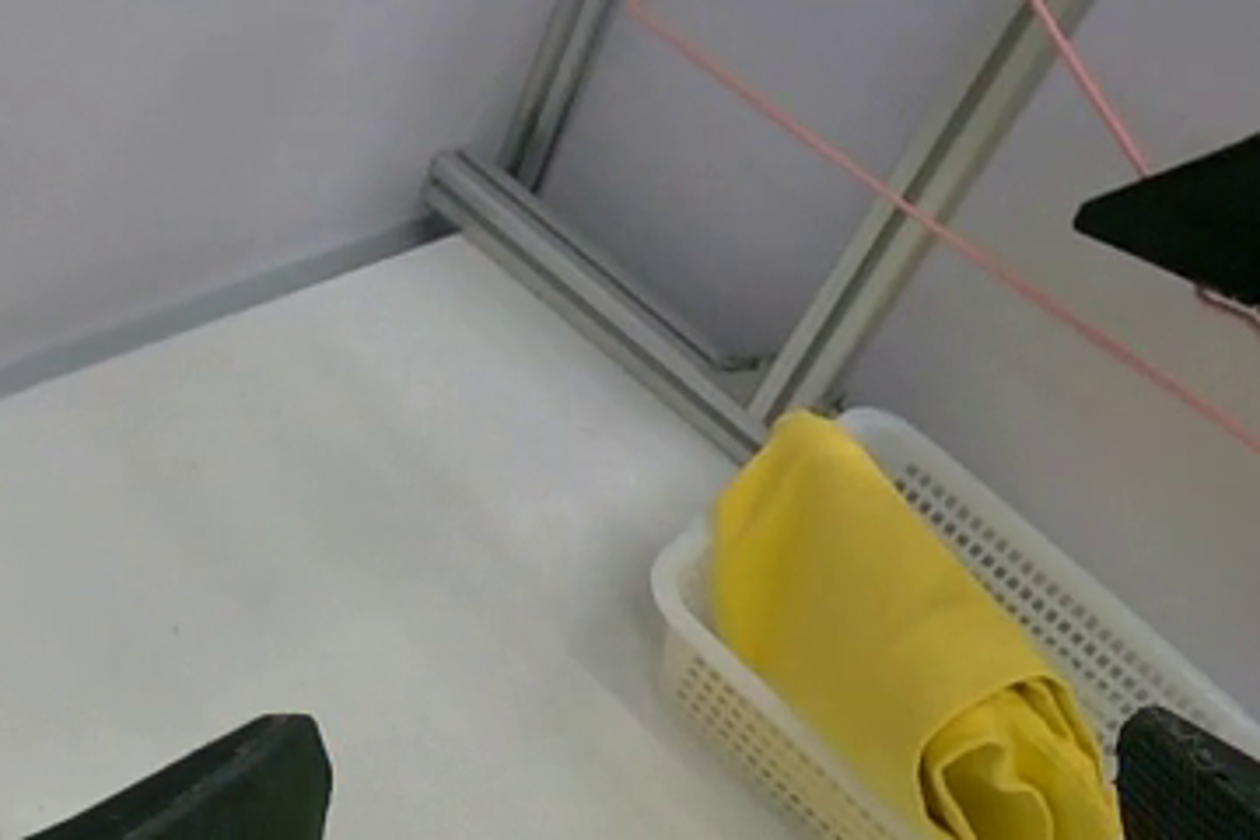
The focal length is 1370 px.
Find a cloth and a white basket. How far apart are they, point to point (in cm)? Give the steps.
Cloth: at (841, 600), depth ≈ 65.4 cm
White basket: at (1121, 670), depth ≈ 85.5 cm
Offset across the image ≈ 20.2 cm
Depth offset = 85.5 - 65.4 = 20.1 cm
Distance = sqrt(offset across the image^2 + depth offset^2) = sqrt(20.2^2 + 20.1^2) = 28.5 cm
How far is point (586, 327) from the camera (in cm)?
96.4
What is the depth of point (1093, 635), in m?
0.855
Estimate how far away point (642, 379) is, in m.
0.958
